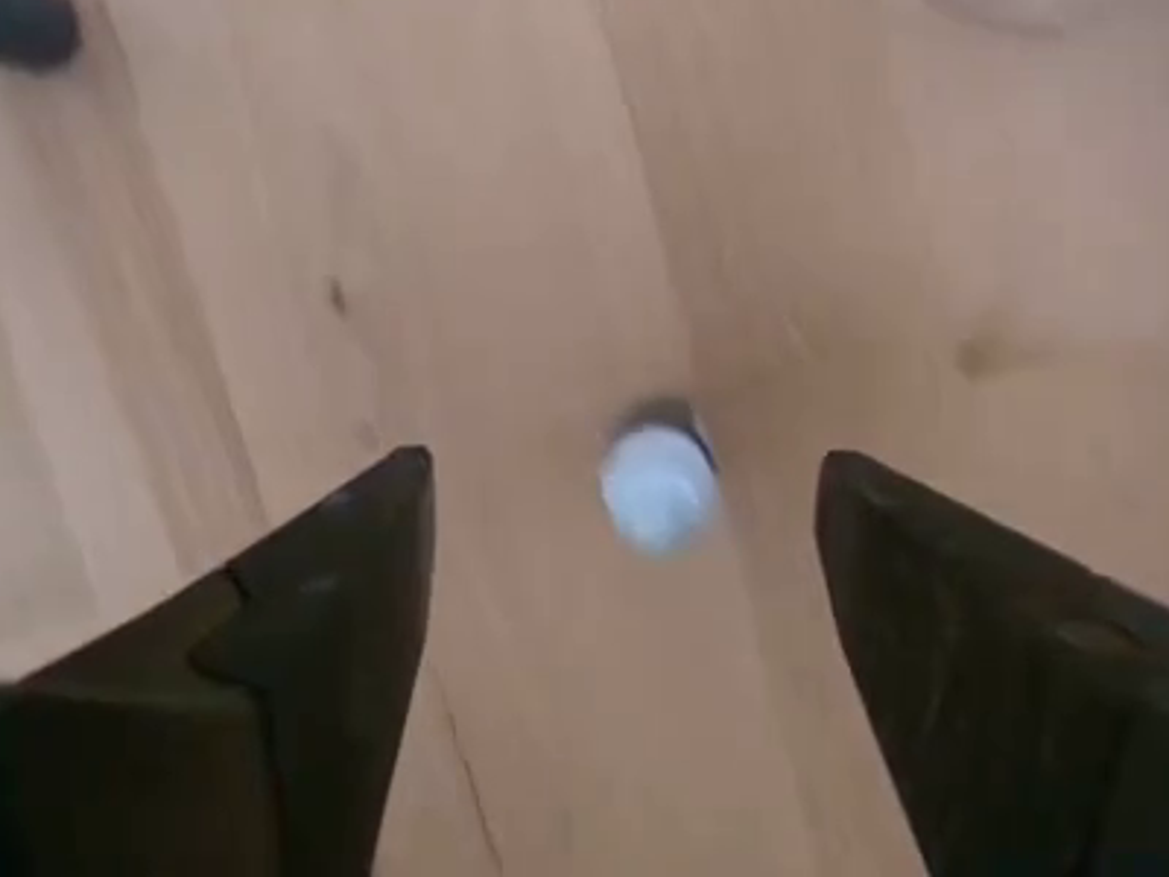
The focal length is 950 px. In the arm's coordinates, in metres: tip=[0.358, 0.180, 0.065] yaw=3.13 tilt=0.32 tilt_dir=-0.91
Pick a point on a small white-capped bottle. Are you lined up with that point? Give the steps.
Small white-capped bottle: pixel (656, 469)
Going straight down, the gripper lands at: (671, 444)
Offset right in the picture ≈ -0.002 m
Offset up in the picture ≈ -0.003 m
Picture right, in the arm's axes = (cos(yaw), sin(yaw)) = (cos(3.13), sin(3.13)) = (-1.000, 0.012)
Picture up, in the arm's axes = (-sin(yaw), cos(yaw)) = (-0.012, -1.000)
Move = offset right × picture right + offset up × picture up = -0.002 × (-1.000, 0.012) + (-0.003) × (-0.012, -1.000) = (0.002, 0.003) m
Goal = tip + move = (0.358, 0.180) + (0.002, 0.003) = (0.360, 0.183) m
Distance to move = √(0.002² + 0.003²) = 0.004 m
Lined up (within 0.02 m)? 0.004 < 0.02, so yes
